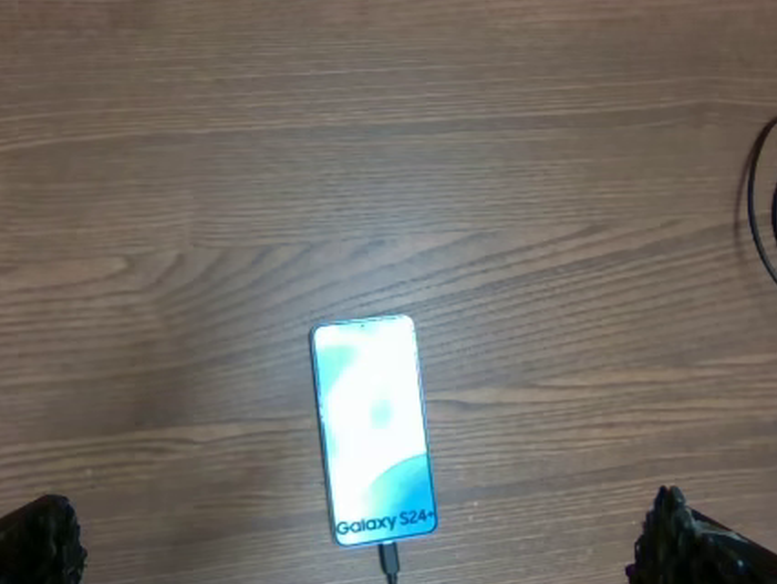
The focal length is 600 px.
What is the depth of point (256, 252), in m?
0.43
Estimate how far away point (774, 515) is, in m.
0.48
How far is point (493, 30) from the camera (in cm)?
48.7
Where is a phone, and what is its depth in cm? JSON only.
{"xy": [371, 402], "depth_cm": 42.8}
